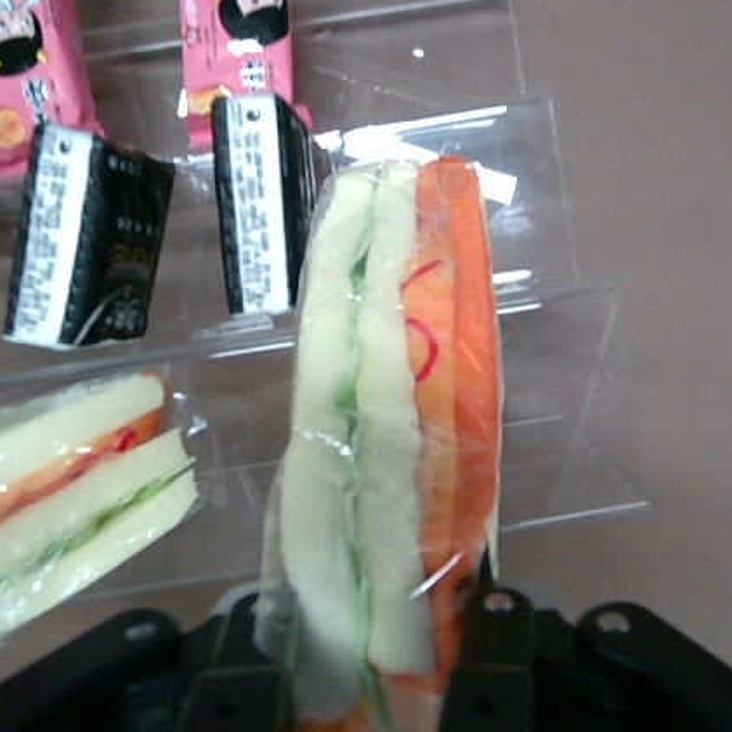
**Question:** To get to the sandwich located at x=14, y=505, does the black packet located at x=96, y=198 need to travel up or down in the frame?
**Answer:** Down

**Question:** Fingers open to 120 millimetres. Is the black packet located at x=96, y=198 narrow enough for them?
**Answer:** Yes

